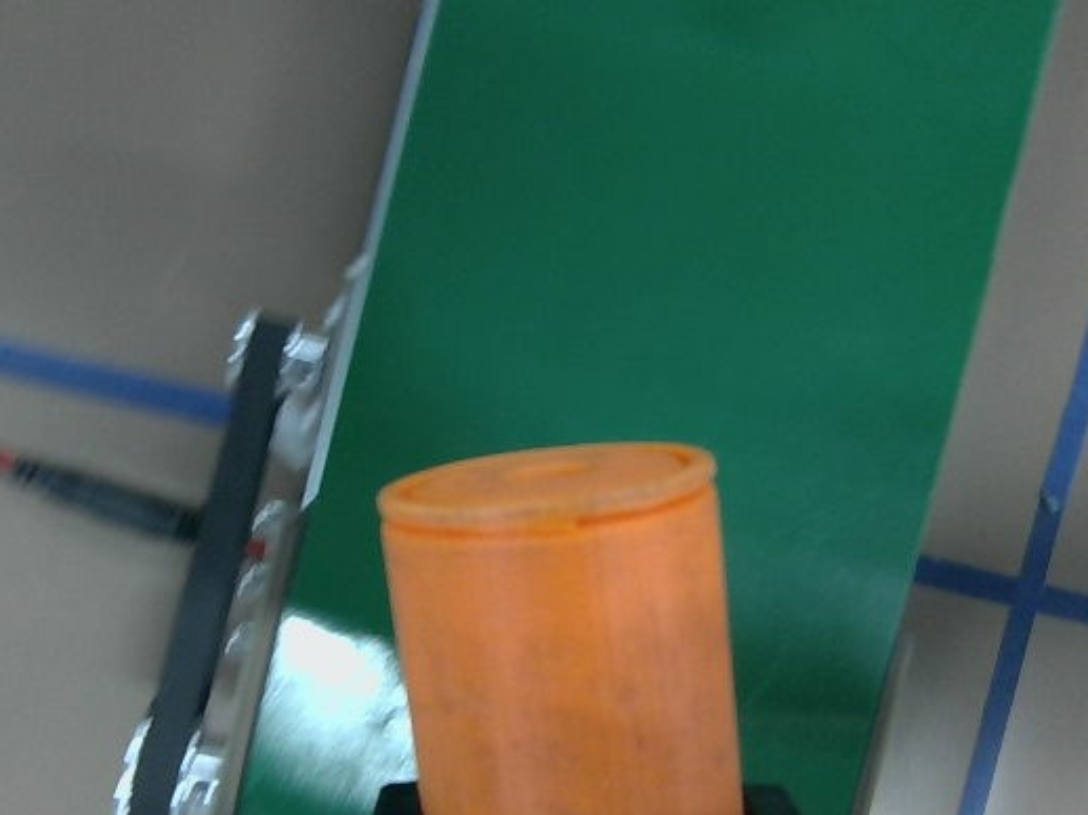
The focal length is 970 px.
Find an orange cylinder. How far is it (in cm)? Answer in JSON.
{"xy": [557, 572], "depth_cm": 11.4}
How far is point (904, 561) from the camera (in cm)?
24.4
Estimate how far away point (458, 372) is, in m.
0.225
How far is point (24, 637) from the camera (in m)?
0.284
